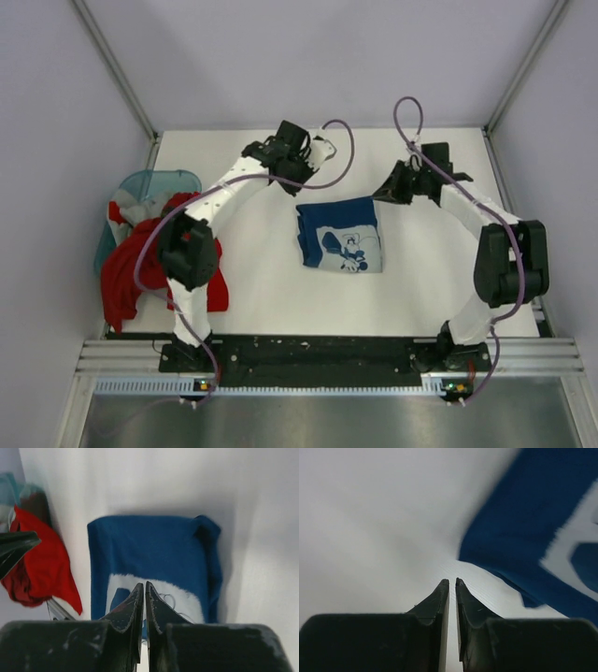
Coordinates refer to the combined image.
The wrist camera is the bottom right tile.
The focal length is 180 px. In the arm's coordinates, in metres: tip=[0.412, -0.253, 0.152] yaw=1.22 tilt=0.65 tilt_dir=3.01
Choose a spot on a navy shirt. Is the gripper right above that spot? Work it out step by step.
Navy shirt: at (523, 518)
Going straight down, the gripper lands at: (467, 553)
Error right in the picture ≈ 0.073 m
Error up in the picture ≈ 0.050 m
Picture right, in the arm's axes = (cos(yaw), sin(yaw)) = (cos(1.22), sin(1.22)) = (0.344, 0.939)
Picture up, in the arm's axes = (-sin(yaw), cos(yaw)) = (-0.939, 0.344)
Move = error right * picture right + error up * picture up = 0.073 * (0.344, 0.939) + 0.050 * (-0.939, 0.344) = (-0.022, 0.086) m
Goal = tip + move = (0.412, -0.253) + (-0.022, 0.086) = (0.390, -0.167) m
Distance to move = sqrt((-0.022)^2 + 0.086^2) = 0.089 m
Lined up (within 0.02 m)? 0.089 >= 0.02, so no
